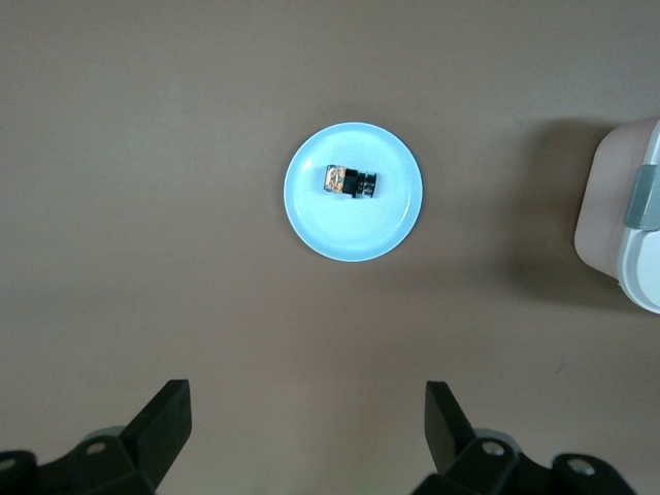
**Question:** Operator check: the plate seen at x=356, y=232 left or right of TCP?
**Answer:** Right

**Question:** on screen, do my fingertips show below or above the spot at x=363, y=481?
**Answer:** Above

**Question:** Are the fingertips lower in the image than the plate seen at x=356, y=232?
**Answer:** Yes

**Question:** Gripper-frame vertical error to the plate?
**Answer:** Up by 54mm

